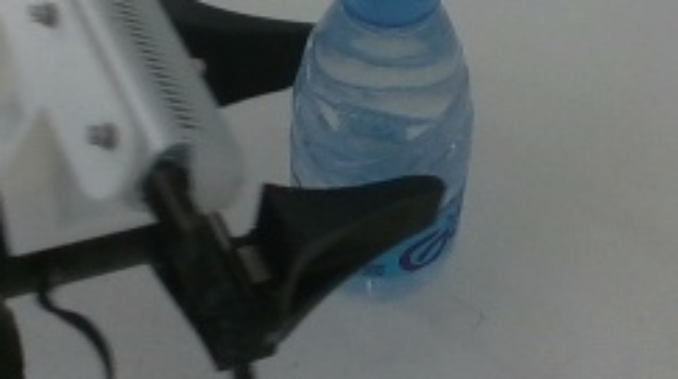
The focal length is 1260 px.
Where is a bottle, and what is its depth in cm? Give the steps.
Location: (383, 104)
Opposite edges: (294, 111), (472, 111)
Span in pixels = 472 - 294 = 178 px
Physical span ~ 6.0 cm
Depth = focal length * physical span / span in pixels = 1260 * 6.0 / 178 = 42.5 cm
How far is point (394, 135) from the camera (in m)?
0.408
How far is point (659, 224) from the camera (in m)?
0.522
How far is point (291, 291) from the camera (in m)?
0.356
